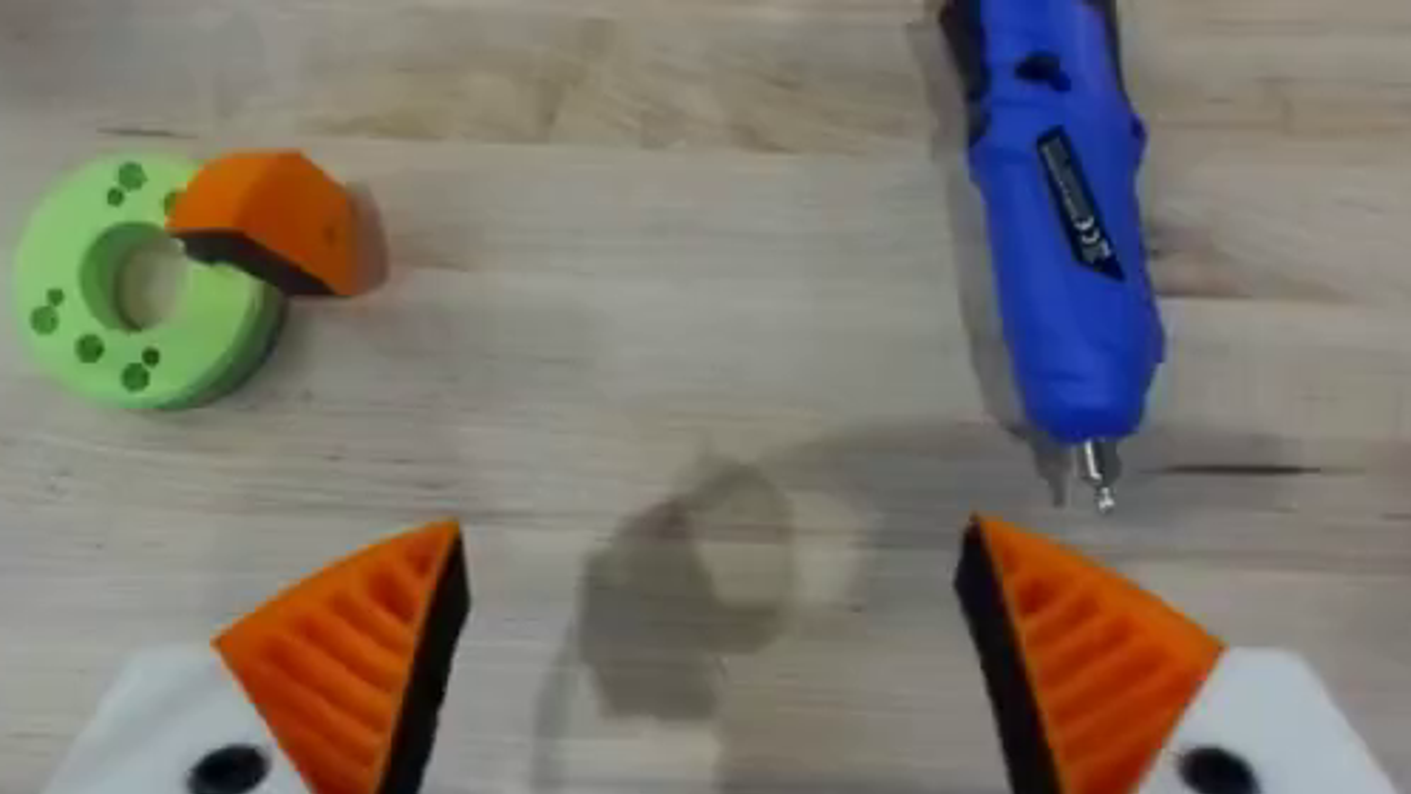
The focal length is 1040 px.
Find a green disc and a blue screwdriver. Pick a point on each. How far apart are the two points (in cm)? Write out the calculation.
Green disc: pixel (171, 364), depth ≈ 35.3 cm
Blue screwdriver: pixel (1035, 46), depth ≈ 32.2 cm
Offset in the image plane ≈ 30.0 cm
Depth offset = 35.3 - 32.2 = 3.1 cm
Distance = √(offset in the image plane² + depth offset²) = √(30.0² + 3.1²) = 30.2 cm
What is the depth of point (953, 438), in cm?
35.8
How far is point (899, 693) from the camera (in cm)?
35.7
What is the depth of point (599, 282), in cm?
36.6
